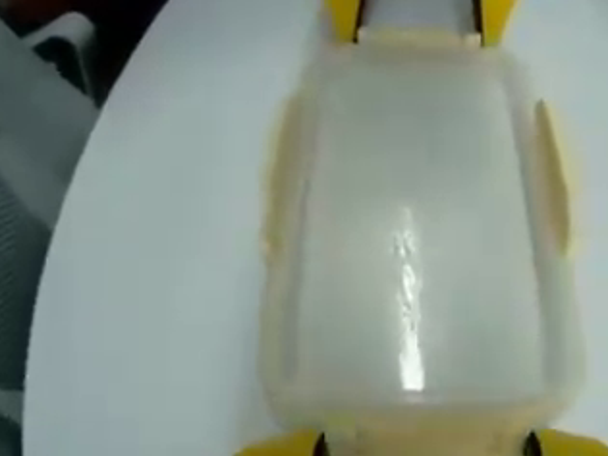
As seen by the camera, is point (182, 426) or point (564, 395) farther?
point (182, 426)

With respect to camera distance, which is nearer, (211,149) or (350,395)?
(350,395)

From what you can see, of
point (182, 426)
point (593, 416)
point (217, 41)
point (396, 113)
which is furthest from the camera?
point (217, 41)

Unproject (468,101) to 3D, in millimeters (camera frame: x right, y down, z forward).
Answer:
(75, -61, 175)

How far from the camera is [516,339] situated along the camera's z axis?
4.55 inches

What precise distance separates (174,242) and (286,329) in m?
0.067

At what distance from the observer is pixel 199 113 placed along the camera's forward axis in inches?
7.97

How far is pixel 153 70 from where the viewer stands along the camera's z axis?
0.231 m

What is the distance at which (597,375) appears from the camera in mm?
111

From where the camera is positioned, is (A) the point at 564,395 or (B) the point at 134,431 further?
(B) the point at 134,431

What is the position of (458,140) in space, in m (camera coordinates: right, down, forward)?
(0.062, -0.037, 0.156)

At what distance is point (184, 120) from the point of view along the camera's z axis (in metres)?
0.202

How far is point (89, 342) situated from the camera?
0.158 metres

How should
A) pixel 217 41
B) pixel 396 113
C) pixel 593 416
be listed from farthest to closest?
pixel 217 41 → pixel 396 113 → pixel 593 416

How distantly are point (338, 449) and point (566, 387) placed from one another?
0.078 meters

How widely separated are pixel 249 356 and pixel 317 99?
4.71 inches

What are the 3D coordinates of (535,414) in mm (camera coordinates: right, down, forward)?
(69, 60, 103)

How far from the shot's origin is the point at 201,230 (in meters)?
0.170

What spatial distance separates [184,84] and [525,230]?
0.629 ft

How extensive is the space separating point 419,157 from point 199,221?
9.5cm

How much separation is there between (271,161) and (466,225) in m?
0.086

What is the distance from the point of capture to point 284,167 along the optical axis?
16.8 cm

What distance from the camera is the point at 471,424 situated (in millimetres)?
106
